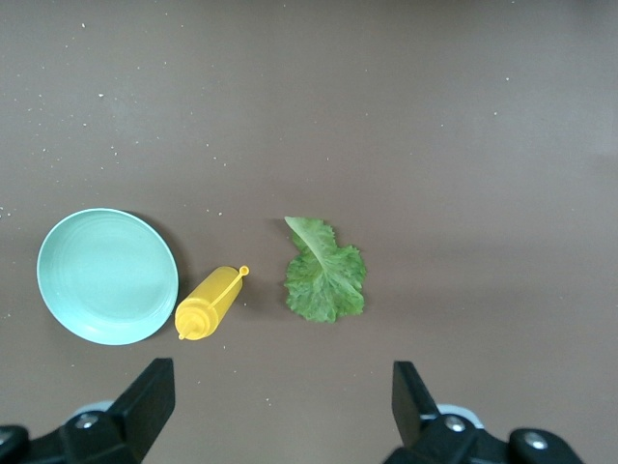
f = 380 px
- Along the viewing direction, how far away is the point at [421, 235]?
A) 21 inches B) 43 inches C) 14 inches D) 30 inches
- A
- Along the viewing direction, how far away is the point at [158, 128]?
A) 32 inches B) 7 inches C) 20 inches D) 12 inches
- C
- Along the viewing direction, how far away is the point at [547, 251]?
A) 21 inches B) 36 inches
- A
